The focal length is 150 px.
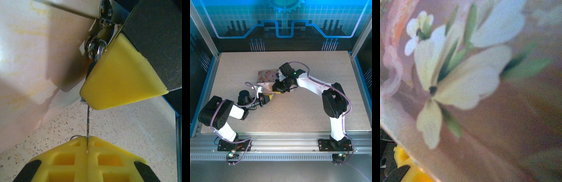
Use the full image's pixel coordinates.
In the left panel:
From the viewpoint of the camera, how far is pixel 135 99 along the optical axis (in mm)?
79

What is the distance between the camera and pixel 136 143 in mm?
302

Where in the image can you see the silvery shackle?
[95,46]

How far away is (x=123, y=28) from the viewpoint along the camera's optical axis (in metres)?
0.074

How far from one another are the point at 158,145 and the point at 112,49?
359mm

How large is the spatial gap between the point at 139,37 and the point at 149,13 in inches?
0.45

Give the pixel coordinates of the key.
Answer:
(88, 121)

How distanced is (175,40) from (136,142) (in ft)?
0.894

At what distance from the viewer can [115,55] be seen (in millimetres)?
76

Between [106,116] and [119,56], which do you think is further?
[106,116]

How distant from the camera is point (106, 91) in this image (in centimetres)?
8.5

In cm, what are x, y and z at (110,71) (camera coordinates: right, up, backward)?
(1.0, 1.0, -8.0)

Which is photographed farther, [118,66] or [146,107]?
[146,107]

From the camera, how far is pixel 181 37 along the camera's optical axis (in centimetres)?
6.9

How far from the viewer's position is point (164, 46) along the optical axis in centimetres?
7.2

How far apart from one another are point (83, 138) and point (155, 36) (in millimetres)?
66

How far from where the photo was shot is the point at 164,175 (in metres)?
0.298

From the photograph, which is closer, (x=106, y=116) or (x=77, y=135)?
(x=77, y=135)

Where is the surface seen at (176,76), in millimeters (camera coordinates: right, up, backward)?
(42, 7, -74)
